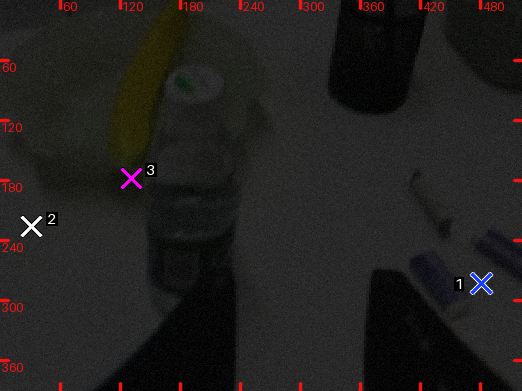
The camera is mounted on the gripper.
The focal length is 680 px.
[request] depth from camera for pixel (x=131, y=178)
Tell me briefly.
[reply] The distance between the lens and pixel (x=131, y=178) is 52.7 centimetres.
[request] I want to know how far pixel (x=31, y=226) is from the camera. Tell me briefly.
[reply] The range from the camera to pixel (x=31, y=226) is 49.3 centimetres.
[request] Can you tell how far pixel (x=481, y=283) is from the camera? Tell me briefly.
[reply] The image puts pixel (x=481, y=283) at a depth of 47.7 centimetres.
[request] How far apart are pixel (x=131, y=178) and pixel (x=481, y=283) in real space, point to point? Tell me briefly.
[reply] The distance of pixel (x=131, y=178) from pixel (x=481, y=283) is about 26.7 centimetres.
